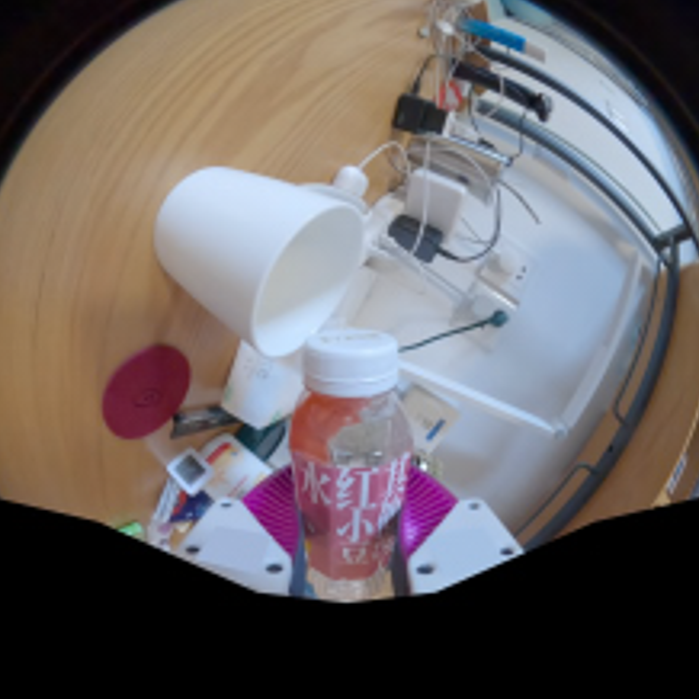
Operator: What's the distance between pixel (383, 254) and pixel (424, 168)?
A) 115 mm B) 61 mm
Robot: A
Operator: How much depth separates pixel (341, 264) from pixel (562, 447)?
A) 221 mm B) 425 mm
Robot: A
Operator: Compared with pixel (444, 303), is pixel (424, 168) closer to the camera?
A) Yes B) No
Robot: A
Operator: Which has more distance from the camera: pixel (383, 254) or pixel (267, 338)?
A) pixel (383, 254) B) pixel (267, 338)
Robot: A
